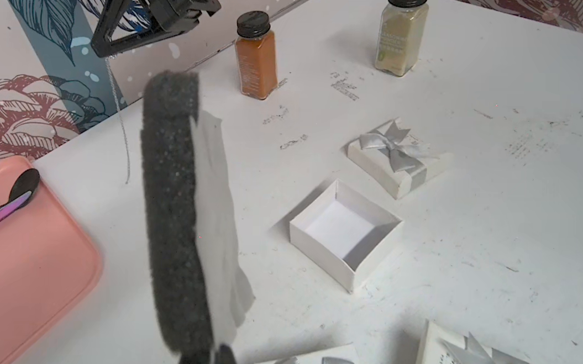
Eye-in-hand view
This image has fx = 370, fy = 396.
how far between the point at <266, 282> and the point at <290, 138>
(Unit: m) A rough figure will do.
0.18 m.
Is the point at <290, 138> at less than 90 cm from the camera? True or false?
True.
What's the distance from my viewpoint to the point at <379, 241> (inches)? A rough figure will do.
15 in.
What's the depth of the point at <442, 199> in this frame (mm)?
425 mm.
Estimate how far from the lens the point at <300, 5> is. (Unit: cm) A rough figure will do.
70 cm.
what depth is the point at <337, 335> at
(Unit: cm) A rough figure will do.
34 cm.
